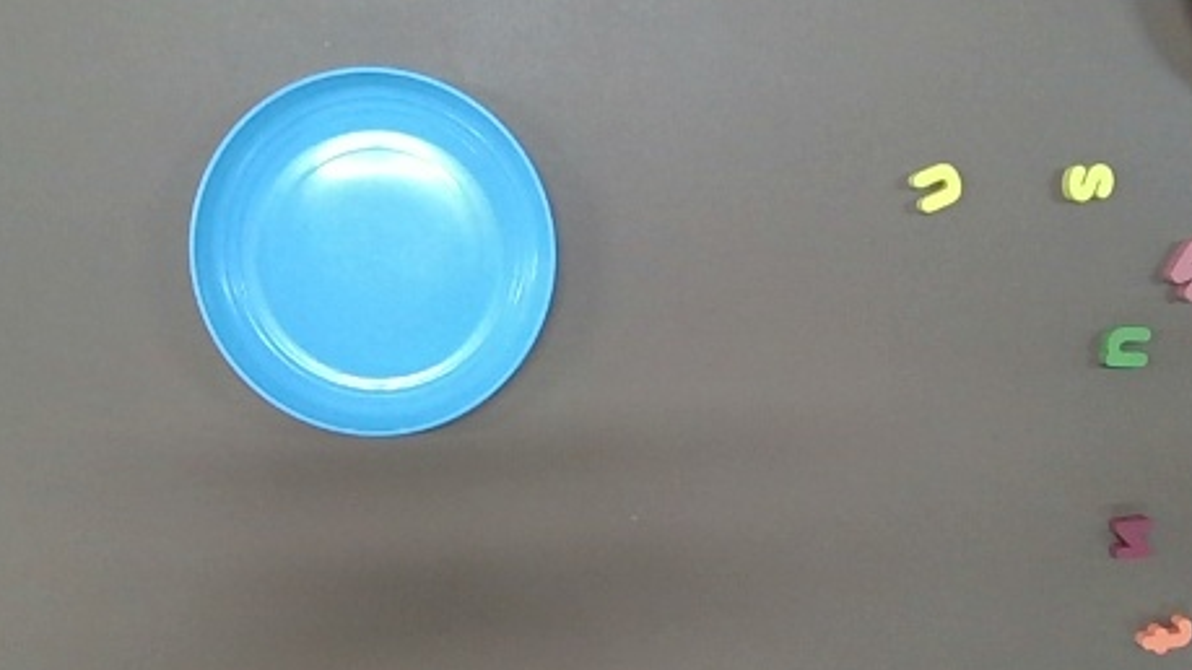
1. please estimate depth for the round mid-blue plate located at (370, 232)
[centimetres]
56.1 centimetres.
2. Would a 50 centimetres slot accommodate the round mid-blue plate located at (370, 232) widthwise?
Yes.
